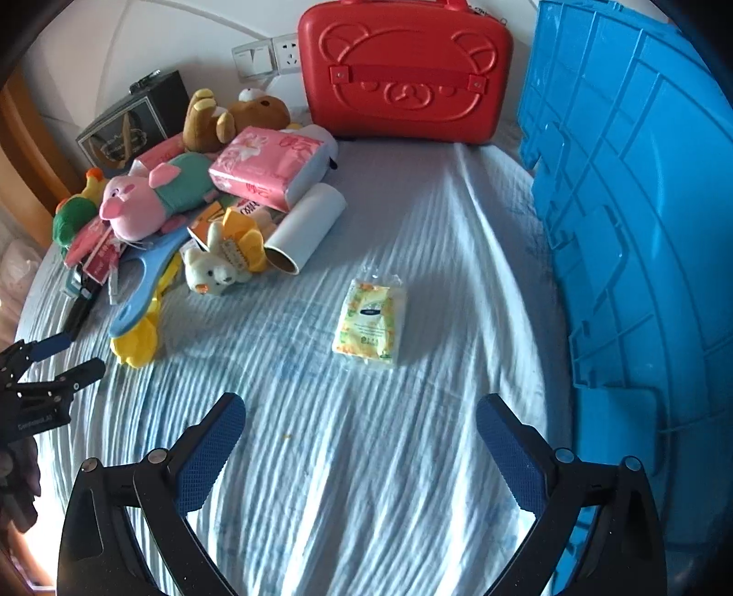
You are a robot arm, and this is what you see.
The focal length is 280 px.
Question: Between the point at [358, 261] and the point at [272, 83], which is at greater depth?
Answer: The point at [272, 83]

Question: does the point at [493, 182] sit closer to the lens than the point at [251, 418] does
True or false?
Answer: False

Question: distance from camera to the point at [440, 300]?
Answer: Approximately 273 mm

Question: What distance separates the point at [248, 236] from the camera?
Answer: Approximately 261 mm

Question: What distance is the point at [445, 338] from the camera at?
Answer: Approximately 254 mm

